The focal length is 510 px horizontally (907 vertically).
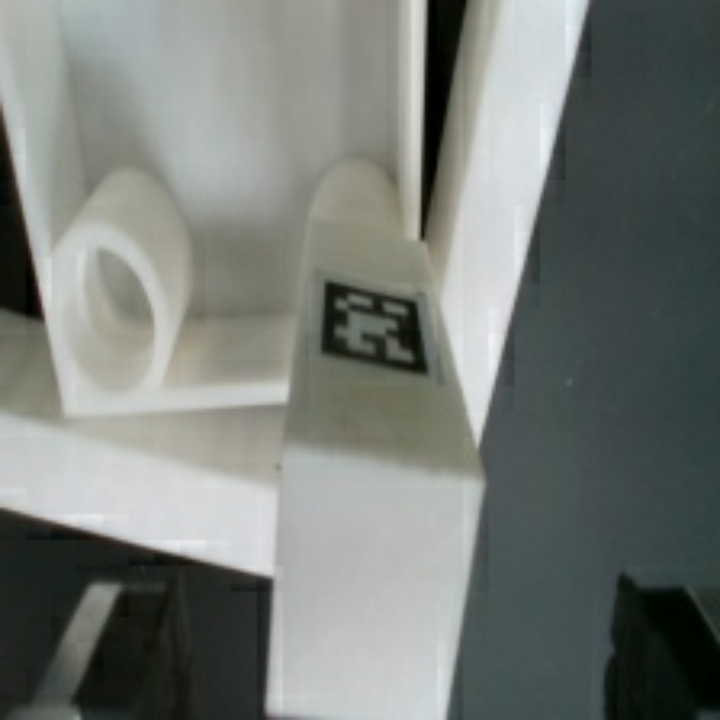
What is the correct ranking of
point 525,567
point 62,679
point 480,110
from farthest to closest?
point 525,567 > point 480,110 > point 62,679

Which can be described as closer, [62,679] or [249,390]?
[62,679]

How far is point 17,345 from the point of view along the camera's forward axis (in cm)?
16.2

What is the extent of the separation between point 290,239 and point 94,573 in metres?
0.115

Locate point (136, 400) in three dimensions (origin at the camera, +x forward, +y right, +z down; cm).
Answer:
(15.2, -6.8, 0.8)

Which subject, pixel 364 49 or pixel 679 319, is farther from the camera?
pixel 679 319

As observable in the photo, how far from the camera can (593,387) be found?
190 mm

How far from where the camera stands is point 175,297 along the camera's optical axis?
15.0 centimetres

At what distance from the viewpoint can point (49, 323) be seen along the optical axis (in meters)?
0.144

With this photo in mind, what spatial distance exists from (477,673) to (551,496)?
6.1 cm

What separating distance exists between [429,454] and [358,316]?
3.0 cm

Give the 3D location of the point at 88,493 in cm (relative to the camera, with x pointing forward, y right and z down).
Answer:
(15.9, -8.6, 2.4)

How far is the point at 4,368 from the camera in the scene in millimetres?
157

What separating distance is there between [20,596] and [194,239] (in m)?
0.119

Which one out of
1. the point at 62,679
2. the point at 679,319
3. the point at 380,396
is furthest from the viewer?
the point at 679,319

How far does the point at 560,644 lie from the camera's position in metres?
0.228

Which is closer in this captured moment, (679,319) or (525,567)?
(679,319)

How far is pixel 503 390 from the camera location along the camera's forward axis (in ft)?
0.616

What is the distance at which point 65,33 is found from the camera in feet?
0.472

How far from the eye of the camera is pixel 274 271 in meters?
0.168

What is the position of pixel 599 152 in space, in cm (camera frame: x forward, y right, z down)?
(16.3, 7.5, -3.6)

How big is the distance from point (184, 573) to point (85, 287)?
0.266 feet

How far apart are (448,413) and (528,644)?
0.164m
